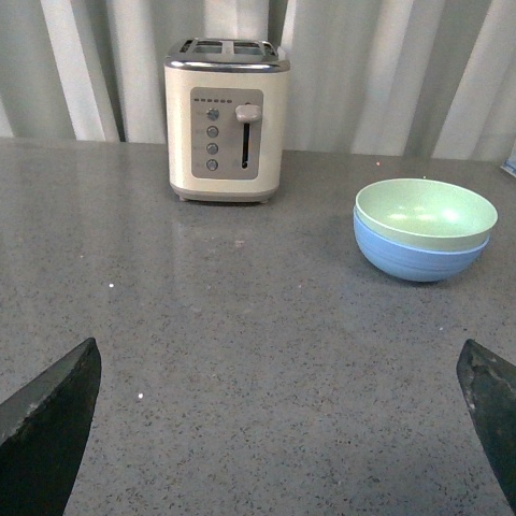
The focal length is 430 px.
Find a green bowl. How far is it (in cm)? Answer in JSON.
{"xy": [425, 214], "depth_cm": 50.4}
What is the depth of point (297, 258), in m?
0.486
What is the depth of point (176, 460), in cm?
27.1
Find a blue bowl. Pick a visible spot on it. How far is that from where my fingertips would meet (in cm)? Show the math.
Where the fingertips would meet: at (272, 354), depth ≈ 10.2 cm
Blue bowl: at (405, 262), depth ≈ 41.7 cm
Ahead = object depth - fingertip depth = 41.7 - 10.2 = 31.5 cm
Right of the fingertips ≈ 15.7 cm
Down from the fingertips ≈ -2.3 cm
Distance = √(ahead² + right² + down²) = √(31.5² + 15.7² + (-2.3)²) = 35.3 cm
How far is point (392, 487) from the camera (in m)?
0.260
